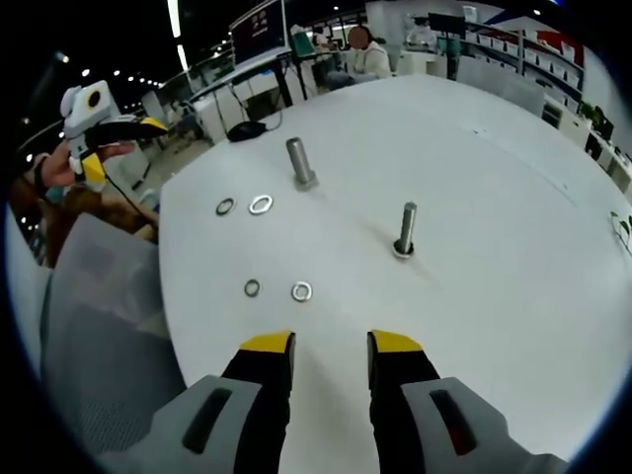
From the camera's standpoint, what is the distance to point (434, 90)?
49.5 centimetres

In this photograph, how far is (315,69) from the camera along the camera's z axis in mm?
1865

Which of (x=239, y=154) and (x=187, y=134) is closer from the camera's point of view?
(x=239, y=154)

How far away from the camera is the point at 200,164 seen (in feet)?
1.393

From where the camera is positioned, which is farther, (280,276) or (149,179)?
(149,179)

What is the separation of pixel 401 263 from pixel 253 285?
0.466 feet

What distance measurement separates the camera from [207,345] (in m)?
0.164

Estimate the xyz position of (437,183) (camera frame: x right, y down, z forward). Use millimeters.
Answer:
(143, -73, 229)

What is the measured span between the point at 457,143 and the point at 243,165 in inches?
15.31

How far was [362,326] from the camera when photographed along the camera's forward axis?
0.153 metres

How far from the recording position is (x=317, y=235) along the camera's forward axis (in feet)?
0.711

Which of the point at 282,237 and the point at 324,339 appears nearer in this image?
the point at 324,339

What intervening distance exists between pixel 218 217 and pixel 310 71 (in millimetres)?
2251

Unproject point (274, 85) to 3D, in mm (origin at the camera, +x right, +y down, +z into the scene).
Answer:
(-498, -1541, 1611)

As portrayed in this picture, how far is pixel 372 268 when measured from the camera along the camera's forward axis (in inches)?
7.18

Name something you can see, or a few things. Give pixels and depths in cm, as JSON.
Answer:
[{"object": "large bolt", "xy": [299, 163], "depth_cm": 23.8}, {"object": "small bolt", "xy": [405, 229], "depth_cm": 15.4}]

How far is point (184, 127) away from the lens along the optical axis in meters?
3.241

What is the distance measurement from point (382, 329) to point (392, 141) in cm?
28.8
